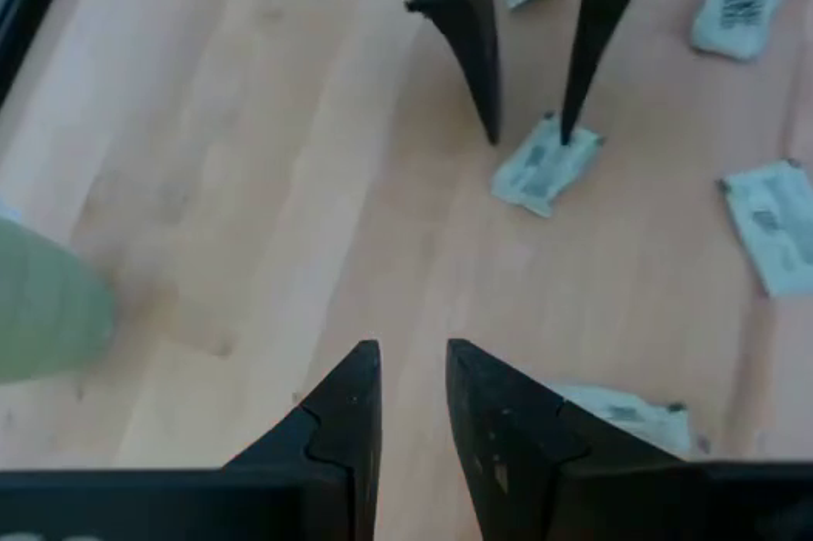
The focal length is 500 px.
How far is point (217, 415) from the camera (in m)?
0.27
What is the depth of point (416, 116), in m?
0.28
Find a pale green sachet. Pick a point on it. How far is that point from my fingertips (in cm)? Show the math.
Where the fingertips would meet: pixel (409, 355), depth ≈ 11.0 cm
Pale green sachet: pixel (782, 217), depth ≈ 22.0 cm
Ahead = object depth - fingertip depth = 22.0 - 11.0 = 11.0 cm
Right of the fingertips ≈ 17.7 cm
Down from the fingertips ≈ -4.2 cm
Total distance = √(ahead² + right² + down²) = √(11.0² + 17.7² + (-4.2)²) = 21.3 cm
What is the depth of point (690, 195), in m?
0.23
